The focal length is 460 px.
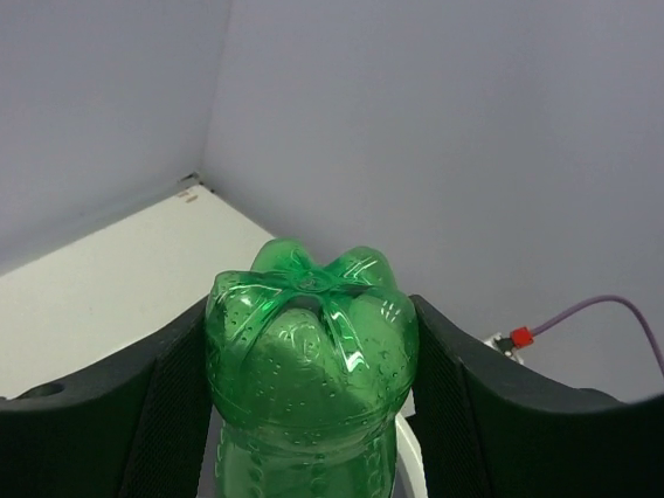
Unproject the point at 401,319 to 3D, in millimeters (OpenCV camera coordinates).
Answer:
(18, 18, 115)

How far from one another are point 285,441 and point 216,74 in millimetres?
808

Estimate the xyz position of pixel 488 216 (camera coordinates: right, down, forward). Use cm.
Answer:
(23.6, -4.9, 68.5)

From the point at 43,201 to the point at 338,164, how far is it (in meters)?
0.44

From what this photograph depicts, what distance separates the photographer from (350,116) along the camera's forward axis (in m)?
0.72

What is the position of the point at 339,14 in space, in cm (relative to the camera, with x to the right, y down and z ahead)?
(1.1, -34.2, 66.3)

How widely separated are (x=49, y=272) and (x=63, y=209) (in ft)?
0.33

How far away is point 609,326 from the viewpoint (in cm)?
67.2

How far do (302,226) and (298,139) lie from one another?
0.541ft

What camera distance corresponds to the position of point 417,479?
0.954 ft

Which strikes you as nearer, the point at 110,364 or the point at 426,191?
the point at 110,364

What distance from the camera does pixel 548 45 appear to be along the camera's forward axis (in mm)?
552

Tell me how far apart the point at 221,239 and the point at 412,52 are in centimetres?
43.3

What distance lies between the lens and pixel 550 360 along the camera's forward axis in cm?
74.3

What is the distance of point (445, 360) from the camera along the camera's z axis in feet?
0.31

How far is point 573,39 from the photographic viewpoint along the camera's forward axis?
21.13 inches

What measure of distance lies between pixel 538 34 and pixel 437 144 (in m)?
0.19

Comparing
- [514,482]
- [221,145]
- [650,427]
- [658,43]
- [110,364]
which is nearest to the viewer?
[650,427]

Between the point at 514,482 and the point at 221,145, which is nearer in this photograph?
the point at 514,482

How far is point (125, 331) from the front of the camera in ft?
2.00

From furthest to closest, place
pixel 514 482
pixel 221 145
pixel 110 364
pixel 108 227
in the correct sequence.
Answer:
1. pixel 221 145
2. pixel 108 227
3. pixel 110 364
4. pixel 514 482

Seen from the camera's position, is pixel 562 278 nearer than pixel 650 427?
No

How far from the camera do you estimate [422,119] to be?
2.199ft
